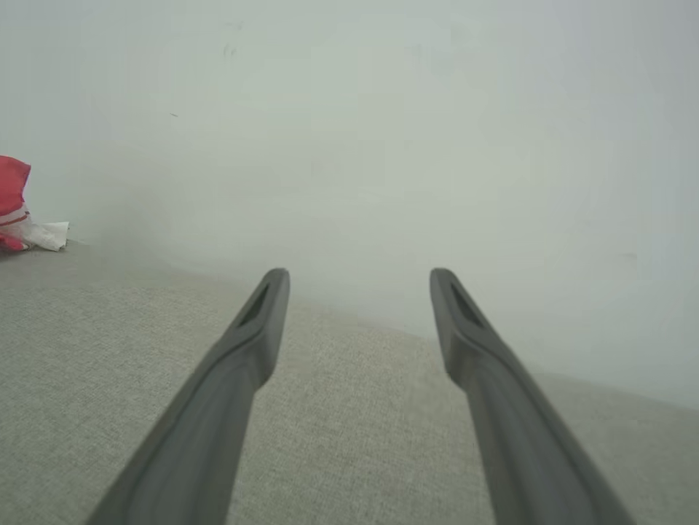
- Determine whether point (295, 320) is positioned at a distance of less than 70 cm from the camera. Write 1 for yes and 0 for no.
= 1
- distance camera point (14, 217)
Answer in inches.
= 15.4
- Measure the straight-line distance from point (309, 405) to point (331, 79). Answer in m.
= 0.400
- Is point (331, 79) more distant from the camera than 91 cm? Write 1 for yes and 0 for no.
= 0
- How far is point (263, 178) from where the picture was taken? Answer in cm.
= 53.3
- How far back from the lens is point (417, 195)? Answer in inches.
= 18.4
